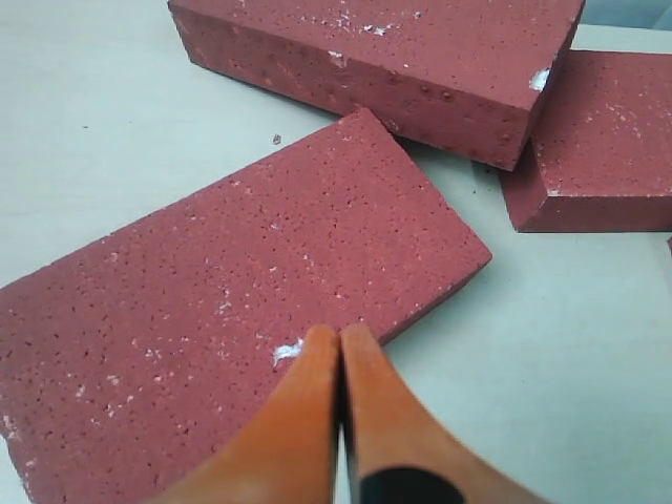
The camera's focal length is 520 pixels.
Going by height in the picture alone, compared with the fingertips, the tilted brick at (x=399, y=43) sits higher.
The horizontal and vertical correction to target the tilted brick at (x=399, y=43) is 36 mm to the right and 67 mm up.
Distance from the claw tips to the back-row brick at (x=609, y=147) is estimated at 288 mm.
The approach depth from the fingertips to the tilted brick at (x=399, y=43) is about 218 mm.
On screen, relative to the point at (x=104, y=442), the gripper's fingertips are higher.
